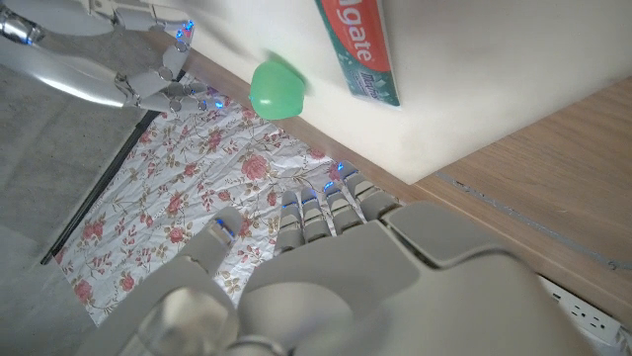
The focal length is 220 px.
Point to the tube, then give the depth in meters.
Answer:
(360, 49), 0.157 meters

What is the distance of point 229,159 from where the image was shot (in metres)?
0.747

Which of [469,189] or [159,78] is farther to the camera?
[469,189]

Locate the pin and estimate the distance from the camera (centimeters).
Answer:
(276, 89), 28.7 centimeters

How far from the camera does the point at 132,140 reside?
2.869 ft

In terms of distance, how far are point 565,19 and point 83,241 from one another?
48.18 inches

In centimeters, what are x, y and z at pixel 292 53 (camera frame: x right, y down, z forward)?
(-2.2, -14.4, 26.9)

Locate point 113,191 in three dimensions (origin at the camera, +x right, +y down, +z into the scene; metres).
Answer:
(-0.752, 0.028, 0.838)

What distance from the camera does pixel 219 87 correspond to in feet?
2.444

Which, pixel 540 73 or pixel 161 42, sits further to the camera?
pixel 161 42

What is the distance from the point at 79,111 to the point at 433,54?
110.7cm

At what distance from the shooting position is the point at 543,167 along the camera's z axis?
0.662 ft

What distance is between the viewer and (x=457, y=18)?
129 millimetres

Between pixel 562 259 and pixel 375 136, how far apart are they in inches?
13.21

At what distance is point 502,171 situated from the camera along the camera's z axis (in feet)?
0.792

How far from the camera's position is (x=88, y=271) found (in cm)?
77.8

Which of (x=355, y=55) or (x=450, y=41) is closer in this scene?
(x=450, y=41)

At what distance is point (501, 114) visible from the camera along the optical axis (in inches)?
6.53

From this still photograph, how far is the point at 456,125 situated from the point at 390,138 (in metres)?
0.100
